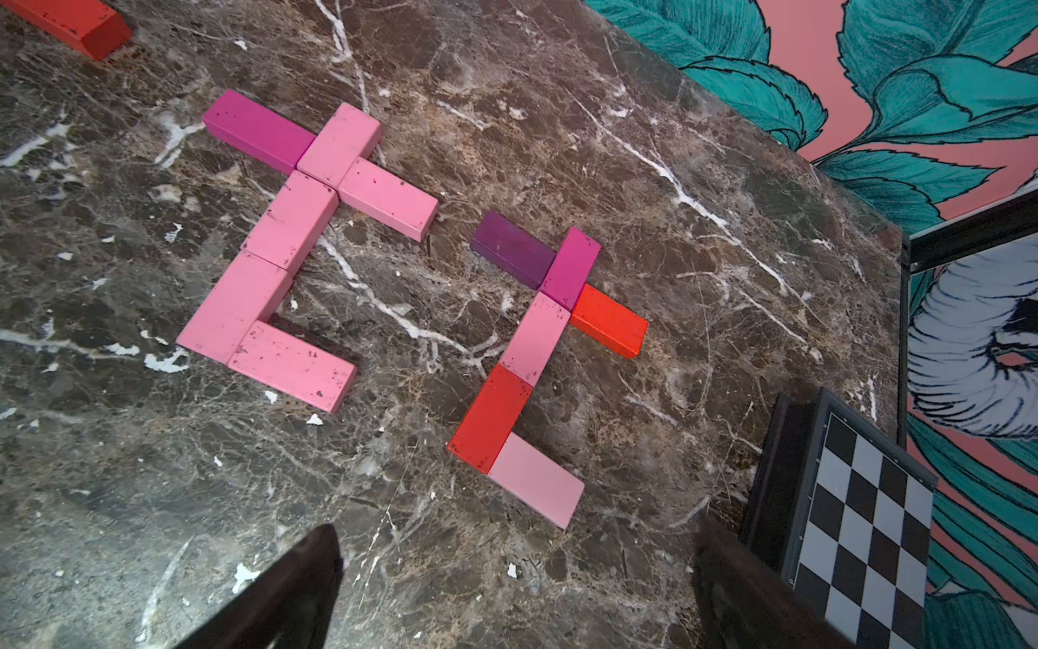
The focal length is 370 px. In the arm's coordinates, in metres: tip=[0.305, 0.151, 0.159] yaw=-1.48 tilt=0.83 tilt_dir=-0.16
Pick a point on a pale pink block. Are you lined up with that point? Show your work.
Pale pink block: pixel (524, 471)
Where the gripper would land if lowered straight down: (454, 498)
Offset right in the picture ≈ 0.043 m
Offset up in the picture ≈ 0.015 m
Picture right, in the arm's axes = (cos(yaw), sin(yaw)) = (cos(-1.48), sin(-1.48)) = (0.091, -0.996)
Picture up, in the arm's axes = (-sin(yaw), cos(yaw)) = (0.996, 0.091)
Move = offset right × picture right + offset up × picture up = 0.043 × (0.091, -0.996) + 0.015 × (0.996, 0.091) = (0.019, -0.041) m
Target = tip + move = (0.305, 0.151) + (0.019, -0.041) = (0.324, 0.110) m
Length of the move = √(0.019² + (-0.041)²) = 0.045 m
Lined up (within 0.02 m)? 0.045 ≥ 0.02, so no
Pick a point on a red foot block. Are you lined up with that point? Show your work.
Red foot block: pixel (488, 422)
Where the gripper would land if lowered straight down: (454, 498)
Offset right in the picture ≈ 0.018 m
Offset up in the picture ≈ 0.044 m
Picture right, in the arm's axes = (cos(yaw), sin(yaw)) = (cos(-1.48), sin(-1.48)) = (0.091, -0.996)
Picture up, in the arm's axes = (-sin(yaw), cos(yaw)) = (0.996, 0.091)
Move = offset right × picture right + offset up × picture up = 0.018 × (0.091, -0.996) + 0.044 × (0.996, 0.091) = (0.045, -0.014) m
Target = tip + move = (0.305, 0.151) + (0.045, -0.014) = (0.350, 0.137) m
Length of the move = √(0.045² + (-0.014)²) = 0.047 m
Lined up (within 0.02 m)? 0.047 ≥ 0.02, so no
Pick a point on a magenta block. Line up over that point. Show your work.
Magenta block: pixel (246, 125)
Where the gripper would land if lowered straight down: (454, 498)
Offset right in the picture ≈ -0.151 m
Offset up in the picture ≈ 0.214 m
Picture right, in the arm's axes = (cos(yaw), sin(yaw)) = (cos(-1.48), sin(-1.48)) = (0.091, -0.996)
Picture up, in the arm's axes = (-sin(yaw), cos(yaw)) = (0.996, 0.091)
Move = offset right × picture right + offset up × picture up = -0.151 × (0.091, -0.996) + 0.214 × (0.996, 0.091) = (0.199, 0.170) m
Target = tip + move = (0.305, 0.151) + (0.199, 0.170) = (0.504, 0.321) m
Length of the move = √(0.199² + 0.170²) = 0.262 m
Lined up before the move (within 0.02 m)? 0.262 ≥ 0.02, so no
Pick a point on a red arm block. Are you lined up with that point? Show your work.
Red arm block: pixel (84, 23)
Where the gripper would land if lowered straight down: (454, 498)
Offset right in the picture ≈ -0.246 m
Offset up in the picture ≈ 0.257 m
Picture right, in the arm's axes = (cos(yaw), sin(yaw)) = (cos(-1.48), sin(-1.48)) = (0.091, -0.996)
Picture up, in the arm's axes = (-sin(yaw), cos(yaw)) = (0.996, 0.091)
Move = offset right × picture right + offset up × picture up = -0.246 × (0.091, -0.996) + 0.257 × (0.996, 0.091) = (0.234, 0.268) m
Target = tip + move = (0.305, 0.151) + (0.234, 0.268) = (0.539, 0.419) m
Length of the move = √(0.234² + 0.268²) = 0.356 m
Lined up (within 0.02 m)? 0.356 ≥ 0.02, so no
